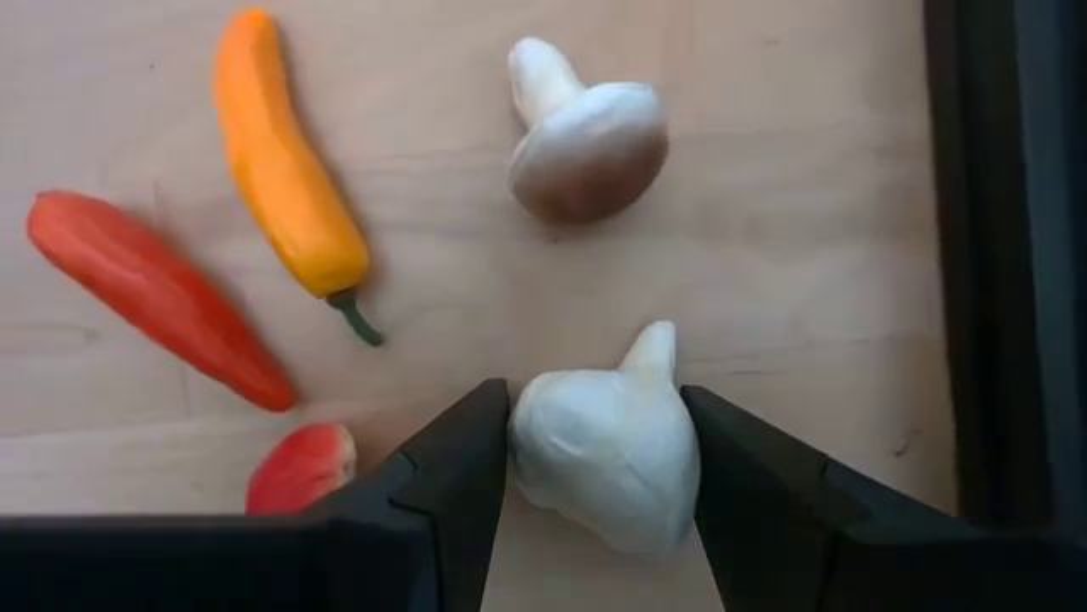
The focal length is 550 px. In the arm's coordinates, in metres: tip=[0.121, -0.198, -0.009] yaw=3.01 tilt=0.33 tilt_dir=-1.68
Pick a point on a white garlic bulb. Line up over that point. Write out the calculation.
White garlic bulb: pixel (602, 427)
Spot straight below the gripper: (600, 403)
Gap right in the image ≈ -0.002 m
Gap up in the image ≈ 0.000 m
Image right, in the arm's axes = (cos(yaw), sin(yaw)) = (cos(3.01), sin(3.01)) = (-0.991, 0.131)
Image up, in the arm's axes = (-sin(yaw), cos(yaw)) = (-0.131, -0.991)
Move = gap right × image right + gap up × image up = -0.002 × (-0.991, 0.131) + 0.000 × (-0.131, -0.991) = (0.002, 0.000) m
New position = tip + move = (0.121, -0.198) + (0.002, 0.000) = (0.123, -0.198) m
Length of the move = √(0.002² + 0.000²) = 0.002 m
Lined up before moving (within 0.02 m)? 0.002 < 0.02, so yes
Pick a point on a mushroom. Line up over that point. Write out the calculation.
Mushroom: pixel (590, 153)
Spot straight below the gripper: (600, 403)
Gap right in the image ≈ -0.005 m
Gap up in the image ≈ 0.043 m
Image right, in the arm's axes = (cos(yaw), sin(yaw)) = (cos(3.01), sin(3.01)) = (-0.991, 0.131)
Image up, in the arm's axes = (-sin(yaw), cos(yaw)) = (-0.131, -0.991)
Move = gap right × image right + gap up × image up = -0.005 × (-0.991, 0.131) + 0.043 × (-0.131, -0.991) = (-0.001, -0.043) m
New position = tip + move = (0.121, -0.198) + (-0.001, -0.043) = (0.120, -0.241) m
Length of the move = √((-0.001)² + (-0.043)²) = 0.043 m
Lined up before moving (within 0.02 m)? 0.043 ≥ 0.02, so no
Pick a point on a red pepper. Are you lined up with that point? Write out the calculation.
Red pepper: pixel (89, 237)
Spot straight below the gripper: (600, 403)
Gap right in the image ≈ -0.090 m
Gap up in the image ≈ 0.030 m
Image right, in the arm's axes = (cos(yaw), sin(yaw)) = (cos(3.01), sin(3.01)) = (-0.991, 0.131)
Image up, in the arm's axes = (-sin(yaw), cos(yaw)) = (-0.131, -0.991)
Move = gap right × image right + gap up × image up = -0.090 × (-0.991, 0.131) + 0.030 × (-0.131, -0.991) = (0.085, -0.042) m
New position = tip + move = (0.121, -0.198) + (0.085, -0.042) = (0.206, -0.240) m
Length of the move = √(0.085² + (-0.042)²) = 0.095 m
Lined up (within 0.02 m)? 0.095 ≥ 0.02, so no
